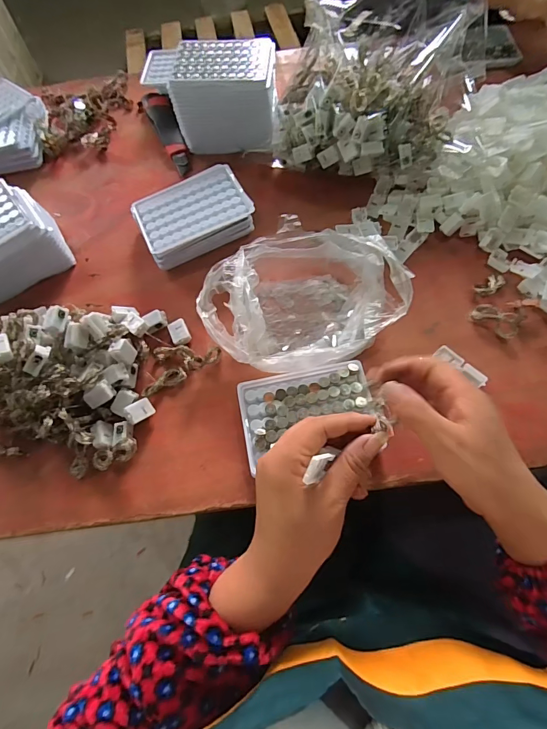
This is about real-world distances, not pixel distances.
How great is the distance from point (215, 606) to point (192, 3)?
2.233m

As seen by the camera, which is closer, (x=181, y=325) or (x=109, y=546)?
(x=181, y=325)

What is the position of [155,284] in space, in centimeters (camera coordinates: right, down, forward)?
(-14.7, -9.9, 48.6)

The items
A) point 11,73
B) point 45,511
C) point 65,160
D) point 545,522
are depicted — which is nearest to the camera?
point 545,522

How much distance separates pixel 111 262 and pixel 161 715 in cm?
45.9

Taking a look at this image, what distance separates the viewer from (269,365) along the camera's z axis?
396mm

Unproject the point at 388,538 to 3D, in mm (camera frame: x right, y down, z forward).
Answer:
(134, 204, 458)

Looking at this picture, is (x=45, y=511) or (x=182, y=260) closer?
(x=45, y=511)

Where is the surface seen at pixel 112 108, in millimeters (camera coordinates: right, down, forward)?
(-258, -409, 625)

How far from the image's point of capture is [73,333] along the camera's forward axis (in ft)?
1.306

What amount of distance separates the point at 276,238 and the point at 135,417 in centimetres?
24.2

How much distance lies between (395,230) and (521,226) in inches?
5.87

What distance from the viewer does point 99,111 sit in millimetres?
615

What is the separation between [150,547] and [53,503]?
556mm

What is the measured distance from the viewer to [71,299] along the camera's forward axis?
47.6 centimetres

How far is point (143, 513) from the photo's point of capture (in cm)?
37.1

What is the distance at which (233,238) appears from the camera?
0.503m

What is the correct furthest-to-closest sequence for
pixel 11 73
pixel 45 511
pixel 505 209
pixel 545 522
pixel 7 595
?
1. pixel 11 73
2. pixel 7 595
3. pixel 505 209
4. pixel 45 511
5. pixel 545 522

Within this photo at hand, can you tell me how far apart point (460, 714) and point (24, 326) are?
1.502 feet

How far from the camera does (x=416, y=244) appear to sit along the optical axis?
18.88 inches

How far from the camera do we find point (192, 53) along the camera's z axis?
1.668ft

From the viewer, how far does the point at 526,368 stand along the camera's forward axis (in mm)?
405

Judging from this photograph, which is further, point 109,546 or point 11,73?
point 11,73
